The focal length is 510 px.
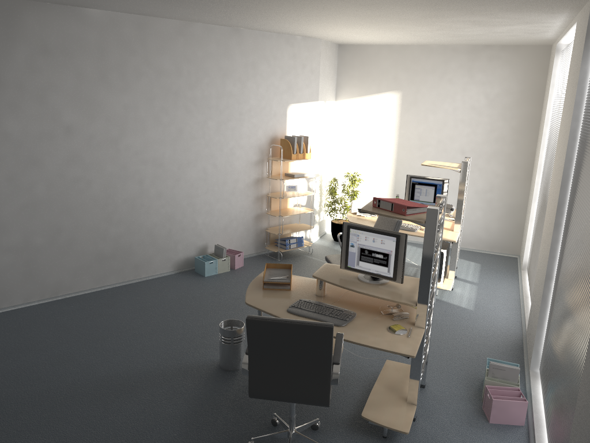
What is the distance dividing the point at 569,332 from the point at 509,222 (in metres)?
4.71

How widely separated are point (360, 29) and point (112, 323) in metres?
4.21

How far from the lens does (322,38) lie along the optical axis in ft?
23.5

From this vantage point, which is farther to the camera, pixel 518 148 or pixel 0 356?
pixel 518 148

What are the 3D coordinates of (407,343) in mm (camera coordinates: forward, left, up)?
(3263, -716, -778)

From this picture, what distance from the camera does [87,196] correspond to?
217 inches

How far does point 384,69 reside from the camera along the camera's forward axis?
775 cm

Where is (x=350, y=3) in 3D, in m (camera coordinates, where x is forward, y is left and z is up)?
(4.25, -0.46, 1.81)

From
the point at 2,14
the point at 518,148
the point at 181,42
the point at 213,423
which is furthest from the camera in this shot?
the point at 518,148

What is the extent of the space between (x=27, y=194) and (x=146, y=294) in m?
1.61

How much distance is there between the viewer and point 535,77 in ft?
23.0

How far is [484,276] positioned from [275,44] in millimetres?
4098

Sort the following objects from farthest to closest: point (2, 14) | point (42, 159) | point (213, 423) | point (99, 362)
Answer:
1. point (42, 159)
2. point (2, 14)
3. point (99, 362)
4. point (213, 423)

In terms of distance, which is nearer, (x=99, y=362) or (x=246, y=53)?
(x=99, y=362)

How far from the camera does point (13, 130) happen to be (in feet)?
16.1

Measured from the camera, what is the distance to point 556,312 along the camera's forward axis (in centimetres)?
375

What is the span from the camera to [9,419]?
353 cm

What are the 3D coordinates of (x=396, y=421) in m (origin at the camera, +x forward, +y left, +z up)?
(3.44, -0.69, -1.35)

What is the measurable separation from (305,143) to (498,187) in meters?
2.94

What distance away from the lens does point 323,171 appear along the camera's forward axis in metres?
8.03

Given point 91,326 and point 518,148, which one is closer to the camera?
point 91,326

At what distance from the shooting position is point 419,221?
131 inches

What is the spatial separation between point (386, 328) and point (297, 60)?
4629 millimetres
